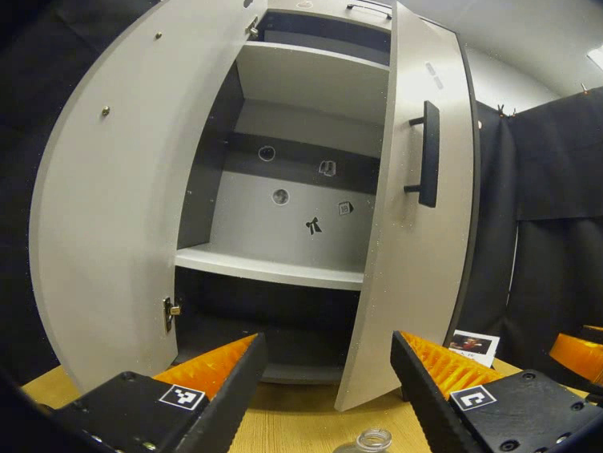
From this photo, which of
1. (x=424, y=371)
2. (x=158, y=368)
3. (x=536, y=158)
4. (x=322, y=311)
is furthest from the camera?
(x=536, y=158)

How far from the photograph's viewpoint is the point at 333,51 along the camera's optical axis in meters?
0.508

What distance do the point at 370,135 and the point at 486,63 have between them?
121.2 centimetres

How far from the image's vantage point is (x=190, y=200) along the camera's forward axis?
0.411 metres

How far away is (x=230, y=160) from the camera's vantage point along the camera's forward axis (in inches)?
23.71

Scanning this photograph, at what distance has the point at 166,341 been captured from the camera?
299mm

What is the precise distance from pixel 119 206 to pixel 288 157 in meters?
0.479

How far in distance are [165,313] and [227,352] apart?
0.245 meters

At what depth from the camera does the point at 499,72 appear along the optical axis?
0.911m

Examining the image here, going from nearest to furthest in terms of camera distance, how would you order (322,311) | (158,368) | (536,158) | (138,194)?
(138,194)
(158,368)
(322,311)
(536,158)

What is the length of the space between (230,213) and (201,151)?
0.238 metres

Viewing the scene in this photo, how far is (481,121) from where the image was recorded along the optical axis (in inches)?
36.06

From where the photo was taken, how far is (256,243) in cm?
62.7

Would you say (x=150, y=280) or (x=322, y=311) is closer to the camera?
(x=150, y=280)

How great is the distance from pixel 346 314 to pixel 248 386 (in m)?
0.570

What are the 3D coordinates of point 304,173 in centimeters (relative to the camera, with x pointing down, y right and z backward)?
(-14.6, 0.6, -62.1)

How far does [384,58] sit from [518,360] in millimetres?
1446

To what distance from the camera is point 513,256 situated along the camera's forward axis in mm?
910

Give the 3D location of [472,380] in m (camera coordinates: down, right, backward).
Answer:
(0.074, 0.068, -0.071)

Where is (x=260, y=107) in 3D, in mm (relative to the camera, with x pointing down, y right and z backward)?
(-341, -114, -597)

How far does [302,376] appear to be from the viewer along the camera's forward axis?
36.5cm

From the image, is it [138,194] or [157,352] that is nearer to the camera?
[138,194]

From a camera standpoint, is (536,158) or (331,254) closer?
(331,254)
